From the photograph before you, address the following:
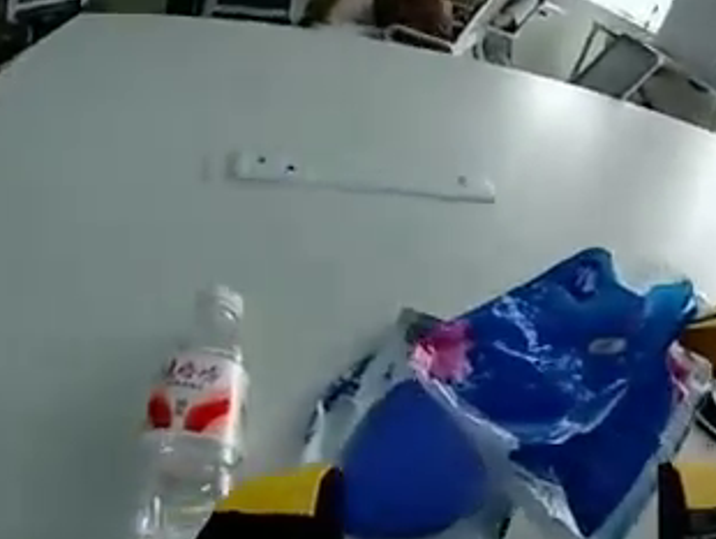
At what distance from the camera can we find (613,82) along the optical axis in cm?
126.5

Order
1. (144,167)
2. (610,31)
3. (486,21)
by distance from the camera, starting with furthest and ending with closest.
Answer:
1. (610,31)
2. (486,21)
3. (144,167)

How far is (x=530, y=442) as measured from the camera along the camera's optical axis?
0.475 ft

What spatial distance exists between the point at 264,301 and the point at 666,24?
3.29m

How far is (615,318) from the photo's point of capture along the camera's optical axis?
0.623 ft

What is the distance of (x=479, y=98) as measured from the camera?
32.02 inches

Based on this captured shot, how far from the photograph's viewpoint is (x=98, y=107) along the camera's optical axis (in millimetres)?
536

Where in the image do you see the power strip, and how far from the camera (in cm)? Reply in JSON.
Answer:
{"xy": [359, 179], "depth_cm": 51.2}

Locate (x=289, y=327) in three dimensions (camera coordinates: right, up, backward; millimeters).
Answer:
(-50, -40, -344)

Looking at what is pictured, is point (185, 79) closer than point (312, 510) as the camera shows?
No

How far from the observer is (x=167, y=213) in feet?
1.35

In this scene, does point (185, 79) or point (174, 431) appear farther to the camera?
point (185, 79)

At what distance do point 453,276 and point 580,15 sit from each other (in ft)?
12.81

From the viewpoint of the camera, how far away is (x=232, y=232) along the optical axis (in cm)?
41.1

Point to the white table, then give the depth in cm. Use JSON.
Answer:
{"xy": [95, 190], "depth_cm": 41.7}

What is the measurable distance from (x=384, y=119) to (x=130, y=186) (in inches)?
14.13

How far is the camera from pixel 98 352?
0.964ft

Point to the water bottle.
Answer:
[188,424]

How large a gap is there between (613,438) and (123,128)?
56.0 cm

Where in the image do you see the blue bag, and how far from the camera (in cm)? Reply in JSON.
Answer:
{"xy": [534, 387], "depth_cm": 16.4}

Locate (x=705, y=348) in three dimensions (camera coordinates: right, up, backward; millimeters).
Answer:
(159, -39, -183)
